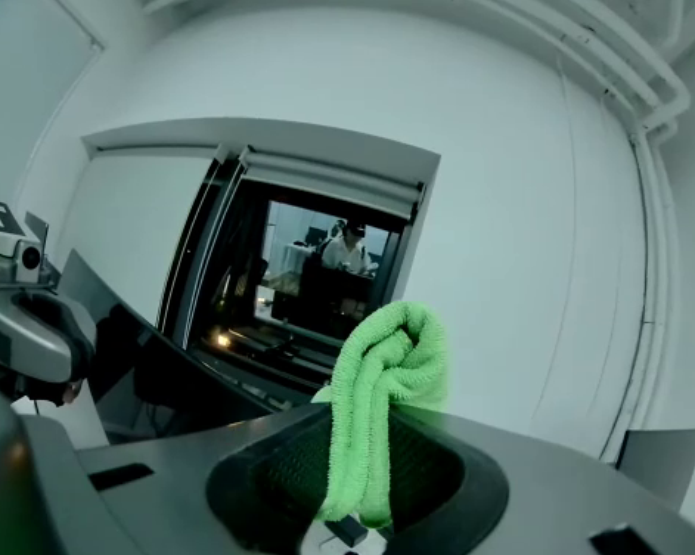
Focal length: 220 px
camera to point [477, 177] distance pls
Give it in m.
About 0.573 m.
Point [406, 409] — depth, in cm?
Looks like 8.3 cm.
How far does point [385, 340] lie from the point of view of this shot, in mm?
Estimated at 93 mm.
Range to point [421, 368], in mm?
Roughly 87 mm from the viewpoint.
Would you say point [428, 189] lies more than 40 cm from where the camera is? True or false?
true
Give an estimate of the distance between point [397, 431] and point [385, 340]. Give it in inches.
I'd say 1.5 in.
